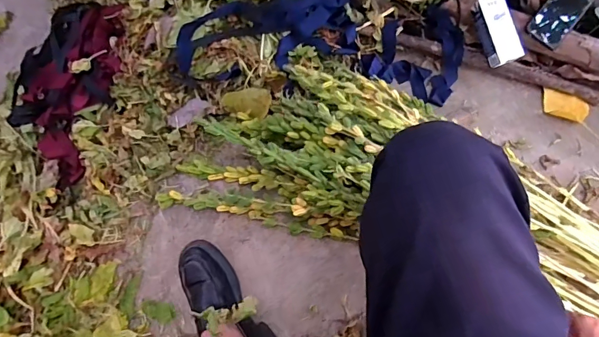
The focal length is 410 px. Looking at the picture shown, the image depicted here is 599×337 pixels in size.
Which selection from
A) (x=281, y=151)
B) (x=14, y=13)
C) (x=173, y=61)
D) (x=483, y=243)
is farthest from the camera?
(x=14, y=13)

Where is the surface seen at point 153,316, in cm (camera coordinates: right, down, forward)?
(-24.4, 25.1, 72.4)

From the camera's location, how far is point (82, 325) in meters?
0.716

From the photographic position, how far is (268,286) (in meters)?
0.742

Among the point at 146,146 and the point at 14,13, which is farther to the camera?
the point at 14,13

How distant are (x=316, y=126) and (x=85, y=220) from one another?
0.439 m

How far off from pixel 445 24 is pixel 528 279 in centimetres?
62.4

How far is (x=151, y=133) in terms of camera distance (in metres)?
0.784

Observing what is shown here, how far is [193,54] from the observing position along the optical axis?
29.46 inches

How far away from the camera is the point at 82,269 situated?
74.6cm

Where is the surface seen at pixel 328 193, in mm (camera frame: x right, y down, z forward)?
(50, 40, 662)

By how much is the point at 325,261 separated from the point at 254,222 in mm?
150

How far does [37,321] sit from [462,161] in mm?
722

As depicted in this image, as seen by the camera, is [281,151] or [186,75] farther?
[186,75]

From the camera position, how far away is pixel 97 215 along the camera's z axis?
2.514 feet

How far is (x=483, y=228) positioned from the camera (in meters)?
0.307

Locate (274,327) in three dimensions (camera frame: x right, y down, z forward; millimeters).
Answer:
(-40, 276, 721)

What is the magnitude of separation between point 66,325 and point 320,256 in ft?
1.407

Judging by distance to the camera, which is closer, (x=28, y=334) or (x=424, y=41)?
(x=28, y=334)

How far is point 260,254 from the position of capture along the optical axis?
75.5 centimetres

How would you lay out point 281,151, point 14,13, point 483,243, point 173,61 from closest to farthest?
point 483,243
point 281,151
point 173,61
point 14,13

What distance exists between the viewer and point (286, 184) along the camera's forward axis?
2.402 ft

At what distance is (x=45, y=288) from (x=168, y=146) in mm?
308
